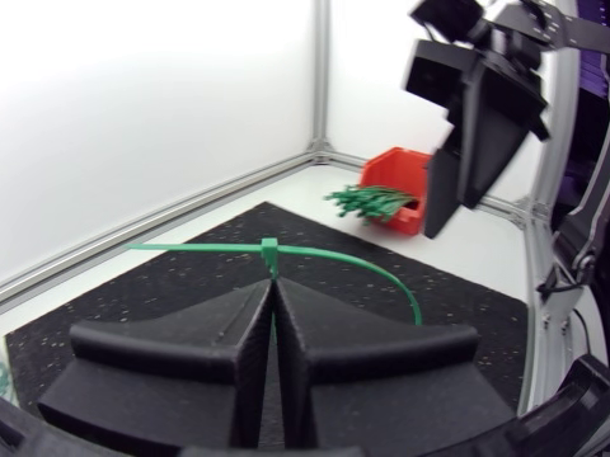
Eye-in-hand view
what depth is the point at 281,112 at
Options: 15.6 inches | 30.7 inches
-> 30.7 inches
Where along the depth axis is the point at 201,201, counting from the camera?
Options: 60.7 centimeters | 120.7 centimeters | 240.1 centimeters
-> 60.7 centimeters
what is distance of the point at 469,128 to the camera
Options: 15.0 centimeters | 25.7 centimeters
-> 15.0 centimeters
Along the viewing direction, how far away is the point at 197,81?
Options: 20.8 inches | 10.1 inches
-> 20.8 inches
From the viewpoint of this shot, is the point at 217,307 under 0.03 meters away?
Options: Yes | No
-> No
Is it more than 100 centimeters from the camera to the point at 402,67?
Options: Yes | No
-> No
